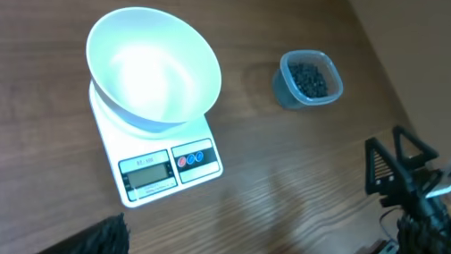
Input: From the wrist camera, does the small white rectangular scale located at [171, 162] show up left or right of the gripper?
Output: left
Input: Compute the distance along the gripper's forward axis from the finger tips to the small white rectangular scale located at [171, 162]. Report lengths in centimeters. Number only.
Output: 28.0
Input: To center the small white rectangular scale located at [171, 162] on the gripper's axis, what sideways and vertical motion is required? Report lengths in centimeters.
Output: left 13.7, down 15.1
